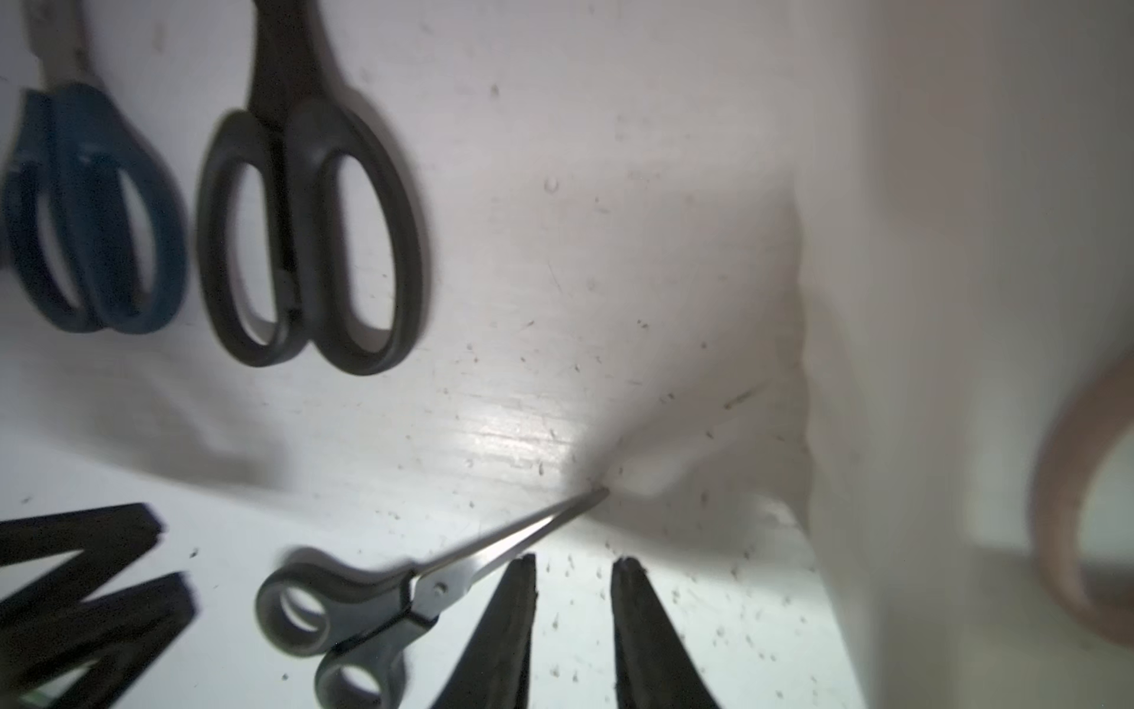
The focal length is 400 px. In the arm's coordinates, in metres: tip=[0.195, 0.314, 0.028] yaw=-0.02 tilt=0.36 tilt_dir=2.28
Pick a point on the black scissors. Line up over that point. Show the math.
Black scissors: at (293, 131)
Where the gripper would land: (581, 536)
Error right in the image ~ -0.071 m
Error up in the image ~ 0.099 m
Image right, in the arm's axes = (cos(yaw), sin(yaw)) = (cos(-0.02), sin(-0.02)) = (1.000, -0.020)
Image up, in the arm's axes = (-sin(yaw), cos(yaw)) = (0.020, 1.000)
Move = error right * image right + error up * image up = -0.071 * (1.000, -0.020) + 0.099 * (0.020, 1.000) = (-0.069, 0.100) m
New position = tip + move = (0.195, 0.314) + (-0.069, 0.100) = (0.126, 0.414) m
Length of the move = sqrt((-0.069)**2 + 0.100**2) = 0.121 m
Lined up to begin with (within 0.02 m)? 0.121 >= 0.02, so no
